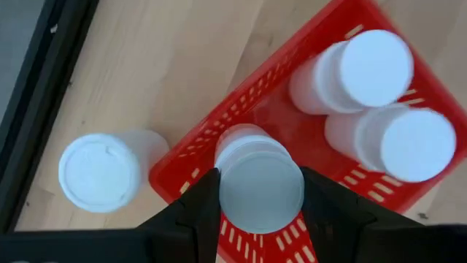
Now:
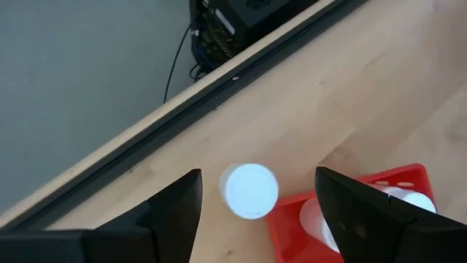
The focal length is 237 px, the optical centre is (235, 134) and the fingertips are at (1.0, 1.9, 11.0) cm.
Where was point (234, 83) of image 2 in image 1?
[57, 36]
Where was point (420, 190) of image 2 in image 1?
[373, 26]
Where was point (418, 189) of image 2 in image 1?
[370, 27]
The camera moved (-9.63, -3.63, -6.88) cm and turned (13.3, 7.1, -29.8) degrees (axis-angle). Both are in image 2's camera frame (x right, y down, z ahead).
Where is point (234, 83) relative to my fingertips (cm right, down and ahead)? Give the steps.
Match in image 1: (57, 36)
Lens distortion: small
Without the rotation = (57, 36) rotated by (-13.3, -7.1, 29.8) degrees = (91, 9)
Disparity in x = 91 − 234 = -143 px
Pixels from centre = 91 − 235 = -144 px
Depth = (focal length × move right − pixels from centre × move ahead) ÷ disparity = (237 × (-9.63) − (-144) × (-6.88)) ÷ (-143) = (-2282.31 − 990.72) ÷ (-143) = -3273.03 ÷ (-143) = 22.9 cm
Right of the camera = (x − centre x) × depth ÷ focal length = (234 − 235) × 22.9 ÷ 237 = -0.1 cm
Down from the camera = (y − centre y) × depth ÷ focal length = (83 − 134) × 22.9 ÷ 237 = -4.9 cm
Offset = (right, down, depth) − fingertips = (-0.1, -4.9, 22.9) − (1.0, 1.9, 11.0) = (-1.1, -6.8, 11.9) cm
Between the fingers? no
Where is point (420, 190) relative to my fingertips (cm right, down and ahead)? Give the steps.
Match in image 1: (373, 26)
Lens distortion: small
Without the rotation = (373, 26) rotated by (-13.3, -7.1, 29.8) degrees = (350, 155)
Disparity in x = 350 − 420 = -70 px
Pixels from centre = 350 − 235 = 115 px
Depth = (focal length × move right − pixels from centre × move ahead) ÷ disparity = (237 × (-9.63) − 115 × (-6.88)) ÷ (-70) = (-2282.31 − (-791.2)) ÷ (-70) = -1491.11 ÷ (-70) = 21.3 cm
Right of the camera ≈ 16.9 cm
Down from the camera ≈ 5.1 cm
Offset = (right, down, depth) − fingertips = (16.9, 5.1, 21.3) − (1.0, 1.9, 11.0) = (15.9, 3.2, 10.3) cm
Between the fingers? no
